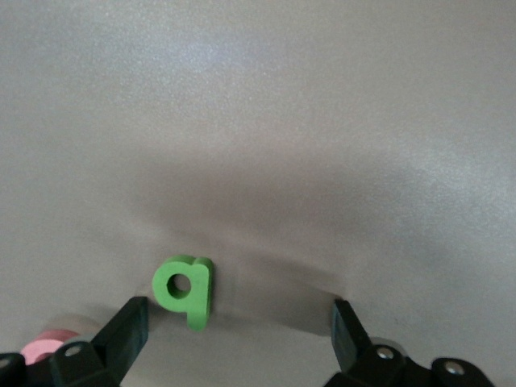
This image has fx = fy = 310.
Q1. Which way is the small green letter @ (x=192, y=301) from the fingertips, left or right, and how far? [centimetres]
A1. left: 1.9

